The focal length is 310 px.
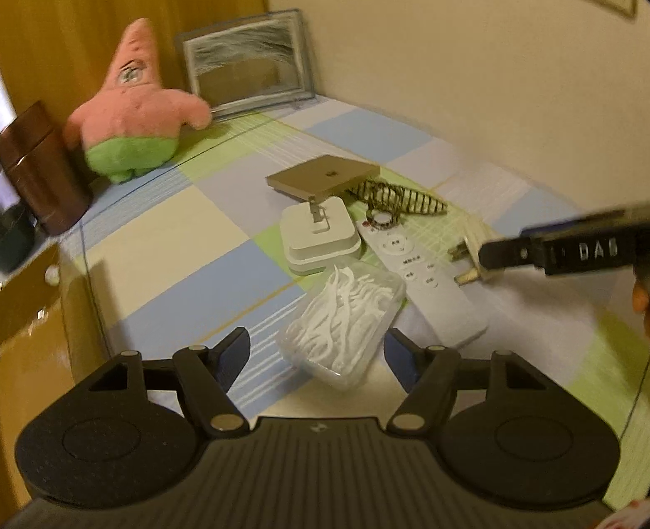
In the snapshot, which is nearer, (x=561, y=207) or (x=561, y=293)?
(x=561, y=293)

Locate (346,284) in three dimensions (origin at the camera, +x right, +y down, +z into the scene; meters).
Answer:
(0.015, 0.014, 0.212)

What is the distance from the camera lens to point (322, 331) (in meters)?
0.189

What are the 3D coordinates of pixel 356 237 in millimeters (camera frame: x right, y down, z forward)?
(25, -22, 245)

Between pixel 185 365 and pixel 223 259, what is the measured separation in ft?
0.651

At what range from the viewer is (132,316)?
23.9 centimetres

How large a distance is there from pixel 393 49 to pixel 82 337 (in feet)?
1.591

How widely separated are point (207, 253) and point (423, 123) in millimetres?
336

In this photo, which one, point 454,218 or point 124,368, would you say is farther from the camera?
point 454,218

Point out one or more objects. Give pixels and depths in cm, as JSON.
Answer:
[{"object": "striped hair clip", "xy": [392, 197], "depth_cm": 28.9}, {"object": "white remote", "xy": [422, 285], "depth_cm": 21.5}, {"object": "plug", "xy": [484, 251], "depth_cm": 18.3}, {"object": "flat gold box", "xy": [325, 177], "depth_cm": 29.1}, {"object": "white charger block", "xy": [321, 239], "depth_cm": 24.0}]

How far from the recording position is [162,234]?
0.306 meters

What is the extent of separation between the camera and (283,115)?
0.461 metres

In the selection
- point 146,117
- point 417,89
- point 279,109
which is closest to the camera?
point 146,117

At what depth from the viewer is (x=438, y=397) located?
6.9 centimetres

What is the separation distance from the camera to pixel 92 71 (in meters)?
0.312

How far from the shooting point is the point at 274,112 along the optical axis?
1.556 feet

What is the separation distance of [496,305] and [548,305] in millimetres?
51

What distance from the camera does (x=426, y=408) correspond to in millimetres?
65
